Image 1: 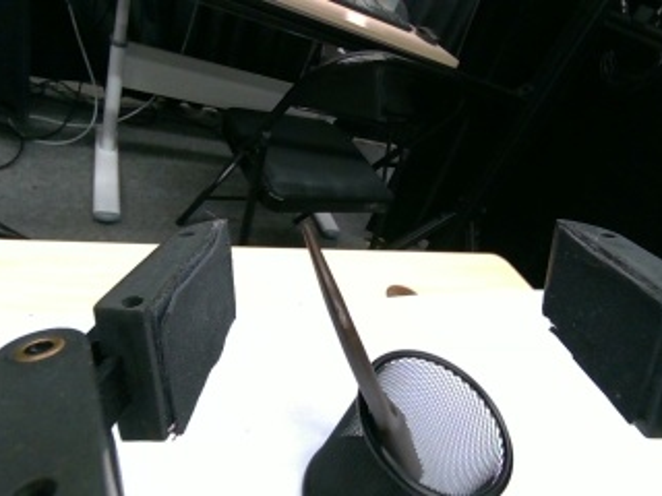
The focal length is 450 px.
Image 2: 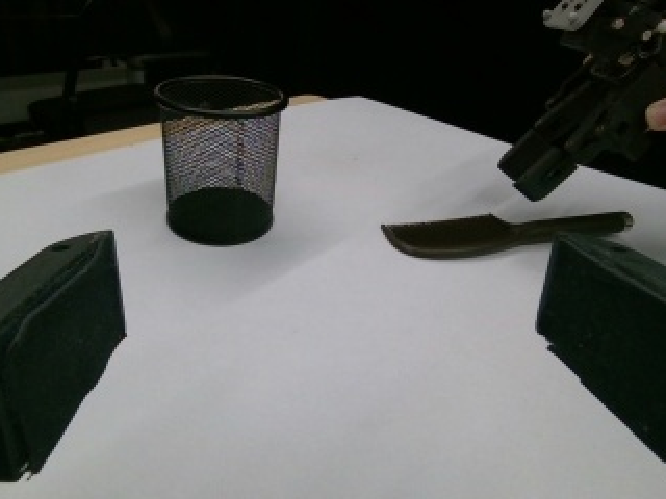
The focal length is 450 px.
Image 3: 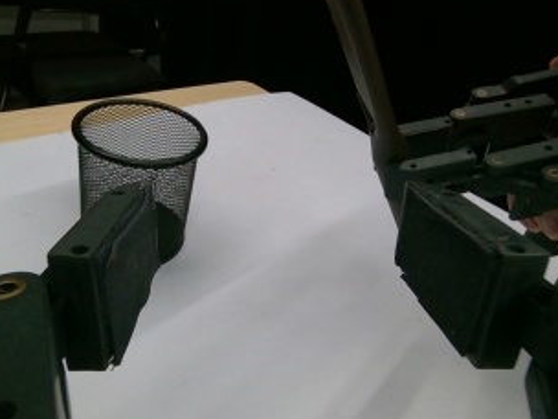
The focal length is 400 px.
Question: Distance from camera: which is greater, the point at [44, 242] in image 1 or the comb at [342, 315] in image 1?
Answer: the point at [44, 242] in image 1

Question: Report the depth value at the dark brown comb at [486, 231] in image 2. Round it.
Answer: 15 inches

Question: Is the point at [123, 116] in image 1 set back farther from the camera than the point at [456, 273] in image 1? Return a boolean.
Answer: true

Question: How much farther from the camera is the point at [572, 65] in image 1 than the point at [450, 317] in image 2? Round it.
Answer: 35 inches

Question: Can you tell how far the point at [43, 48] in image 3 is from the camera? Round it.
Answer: 41 inches

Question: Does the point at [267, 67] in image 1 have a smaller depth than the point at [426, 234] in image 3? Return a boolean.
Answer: false

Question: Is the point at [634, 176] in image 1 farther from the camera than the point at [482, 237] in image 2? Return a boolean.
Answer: true

